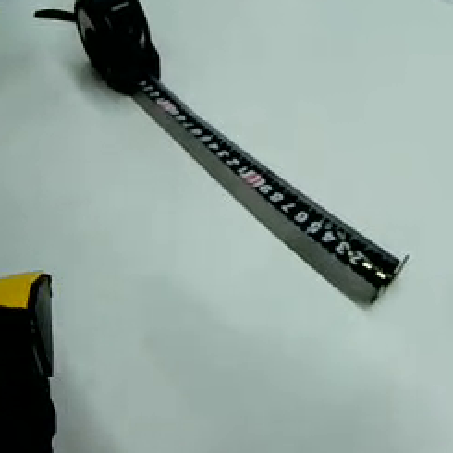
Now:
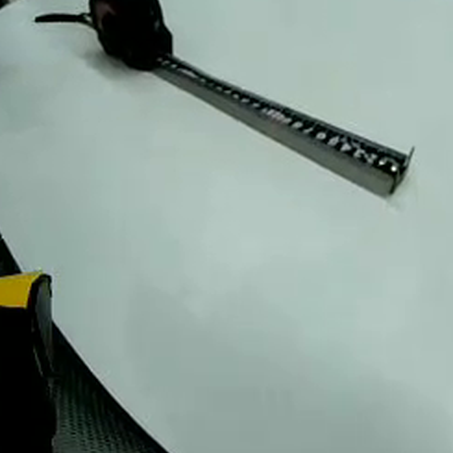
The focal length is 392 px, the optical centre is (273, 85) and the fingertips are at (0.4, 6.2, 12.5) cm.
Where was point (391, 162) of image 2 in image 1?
[379, 267]
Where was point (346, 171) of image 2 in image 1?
[324, 266]
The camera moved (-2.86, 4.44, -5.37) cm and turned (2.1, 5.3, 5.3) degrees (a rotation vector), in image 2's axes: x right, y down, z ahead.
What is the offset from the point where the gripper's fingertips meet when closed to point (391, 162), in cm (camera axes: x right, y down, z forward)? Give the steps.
In image 1: (379, 267)
Lens distortion: too large to triangulate
Estimated depth ~ 23.6 cm
Right of the camera ~ 7.5 cm
Down from the camera ~ 4.8 cm
From the fingertips = (right, down, depth) - fingertips = (7.5, 4.8, 23.6) - (0.4, 6.2, 12.5) = (7.1, -1.4, 11.1) cm
Is that point where the fingertips would close? no
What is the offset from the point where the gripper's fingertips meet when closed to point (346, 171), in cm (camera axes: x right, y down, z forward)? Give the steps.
In image 1: (324, 266)
Lens distortion: too large to triangulate
Estimated depth ~ 24.0 cm
Right of the camera ~ 4.6 cm
Down from the camera ~ 5.4 cm
From the fingertips = (right, down, depth) - fingertips = (4.6, 5.4, 24.0) - (0.4, 6.2, 12.5) = (4.2, -0.8, 11.5) cm
Is that point where the fingertips would close? no
